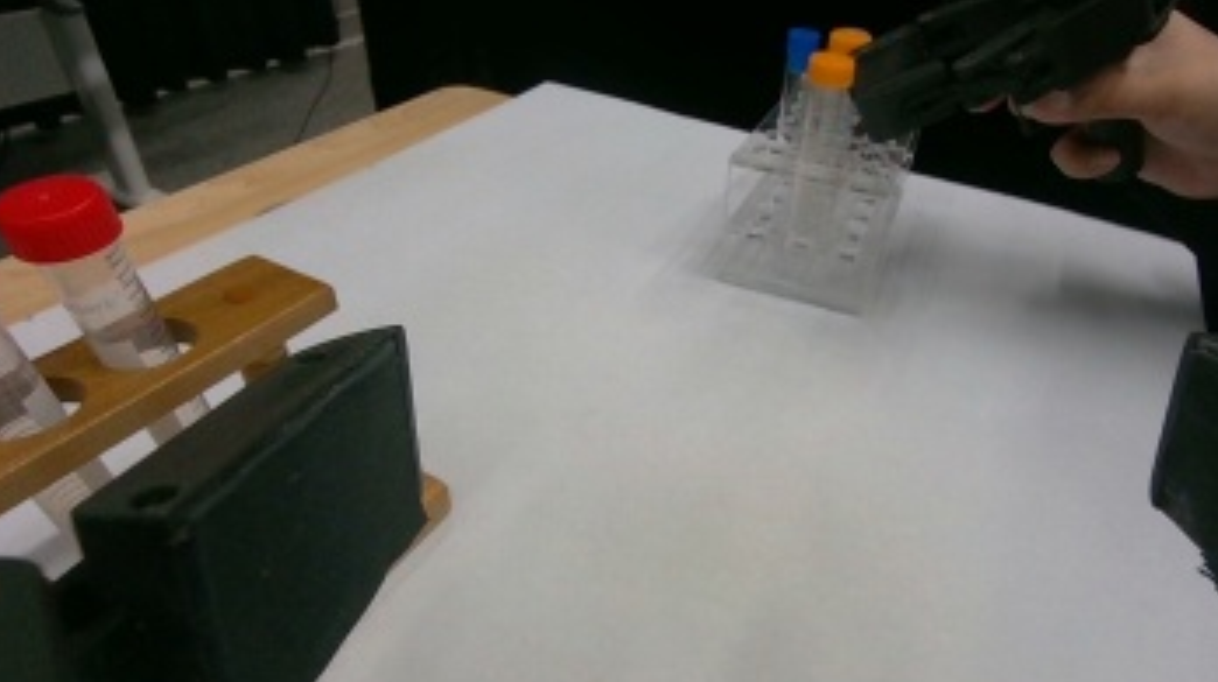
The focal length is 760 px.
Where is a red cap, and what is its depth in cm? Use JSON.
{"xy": [57, 222], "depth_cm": 16.4}
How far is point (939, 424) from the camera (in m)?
0.333
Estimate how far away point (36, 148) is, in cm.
172.1
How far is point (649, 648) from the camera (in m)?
0.236
